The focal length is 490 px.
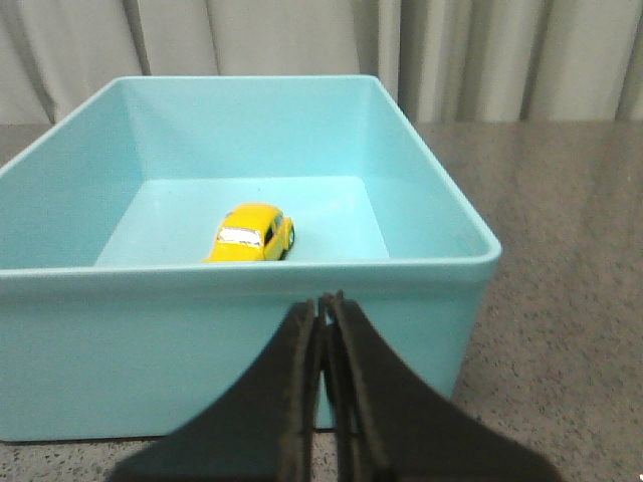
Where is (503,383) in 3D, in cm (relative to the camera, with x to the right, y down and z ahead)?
(9.9, 9.0, 27.1)

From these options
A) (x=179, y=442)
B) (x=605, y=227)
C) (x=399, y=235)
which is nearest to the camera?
(x=179, y=442)

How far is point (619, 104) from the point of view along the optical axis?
2.296ft

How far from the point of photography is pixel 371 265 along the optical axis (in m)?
0.189

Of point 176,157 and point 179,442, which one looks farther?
point 176,157

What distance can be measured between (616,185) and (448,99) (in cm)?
27.0

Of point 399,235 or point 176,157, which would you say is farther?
point 176,157

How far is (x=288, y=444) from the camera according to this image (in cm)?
6.2

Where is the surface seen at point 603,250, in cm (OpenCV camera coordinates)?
(22.2, 2.5, 39.3)

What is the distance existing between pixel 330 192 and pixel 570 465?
11.90 inches

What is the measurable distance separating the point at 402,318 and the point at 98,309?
0.396 feet

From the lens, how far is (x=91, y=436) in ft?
0.765

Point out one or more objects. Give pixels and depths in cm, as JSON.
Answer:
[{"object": "yellow beetle", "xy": [251, 232], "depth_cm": 33.5}]

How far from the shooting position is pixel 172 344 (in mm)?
205

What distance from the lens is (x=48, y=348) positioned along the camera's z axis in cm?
20.2

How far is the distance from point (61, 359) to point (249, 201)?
0.266 metres

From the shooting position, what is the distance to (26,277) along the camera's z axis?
0.182m

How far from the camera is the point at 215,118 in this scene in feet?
1.537
